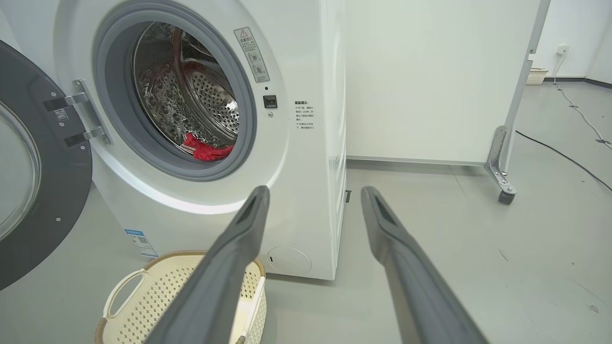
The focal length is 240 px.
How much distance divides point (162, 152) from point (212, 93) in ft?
1.047

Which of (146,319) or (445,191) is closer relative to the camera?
(146,319)

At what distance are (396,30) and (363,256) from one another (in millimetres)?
695

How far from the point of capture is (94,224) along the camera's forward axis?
846 millimetres

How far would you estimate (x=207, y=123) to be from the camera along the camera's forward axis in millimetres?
775

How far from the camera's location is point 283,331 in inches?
19.08

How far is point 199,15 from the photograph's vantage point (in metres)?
0.329

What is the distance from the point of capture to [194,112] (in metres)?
0.751

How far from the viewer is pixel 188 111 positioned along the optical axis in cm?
73.4

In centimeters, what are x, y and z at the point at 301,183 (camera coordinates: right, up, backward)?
(-0.6, -2.2, -42.2)

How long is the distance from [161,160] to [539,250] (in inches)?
38.77

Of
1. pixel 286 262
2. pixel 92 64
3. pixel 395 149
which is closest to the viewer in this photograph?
pixel 92 64

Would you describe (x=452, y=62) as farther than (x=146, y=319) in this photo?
Yes

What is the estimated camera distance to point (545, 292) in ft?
1.690

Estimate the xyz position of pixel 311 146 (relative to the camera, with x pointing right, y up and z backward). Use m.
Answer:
(0.010, 0.039, -0.381)

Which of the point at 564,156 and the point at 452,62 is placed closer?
the point at 452,62

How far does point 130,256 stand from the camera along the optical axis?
701 millimetres

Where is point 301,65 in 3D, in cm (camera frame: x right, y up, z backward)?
(-0.5, 14.5, -32.1)

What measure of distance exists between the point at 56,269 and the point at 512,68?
1.537 metres

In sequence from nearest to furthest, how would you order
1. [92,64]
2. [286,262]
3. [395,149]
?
[92,64] → [286,262] → [395,149]

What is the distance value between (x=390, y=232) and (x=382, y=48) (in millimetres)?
839

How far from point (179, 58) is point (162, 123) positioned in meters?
0.269

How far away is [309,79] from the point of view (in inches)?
12.91
